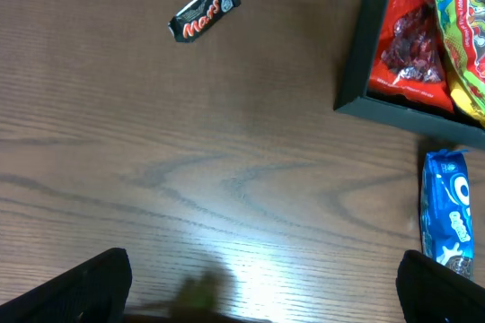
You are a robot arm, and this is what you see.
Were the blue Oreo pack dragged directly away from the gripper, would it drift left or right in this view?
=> right
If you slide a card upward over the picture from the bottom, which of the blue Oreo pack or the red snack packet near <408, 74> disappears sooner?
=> the blue Oreo pack
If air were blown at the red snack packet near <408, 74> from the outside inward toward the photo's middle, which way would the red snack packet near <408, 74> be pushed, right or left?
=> left
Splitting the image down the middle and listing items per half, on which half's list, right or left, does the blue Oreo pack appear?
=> right
